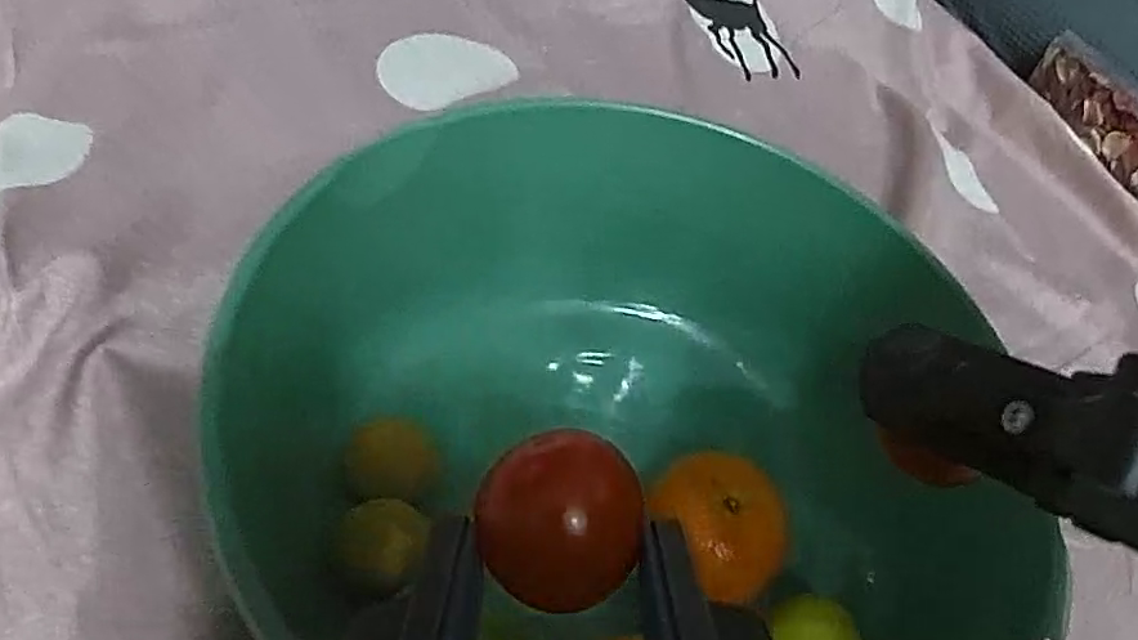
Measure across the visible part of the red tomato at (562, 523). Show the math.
Real size ≈ 2.7 cm
Endpoints: (512, 447), (610, 595)
Size in pixels = √((610 - 512)² + (595 - 447)²) = 178 px
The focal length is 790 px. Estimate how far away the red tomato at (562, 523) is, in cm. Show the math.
Depth = focal length × real size / size in pixels = 790 × 2.7 / 178 = 12.0 cm
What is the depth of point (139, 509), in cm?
17.2
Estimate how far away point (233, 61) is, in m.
0.325
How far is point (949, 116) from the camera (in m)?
0.500
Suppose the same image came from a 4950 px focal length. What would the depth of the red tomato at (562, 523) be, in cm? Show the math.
Depth = focal length × real size / size in pixels = 4950 × 2.7 / 178 = 75.1 cm
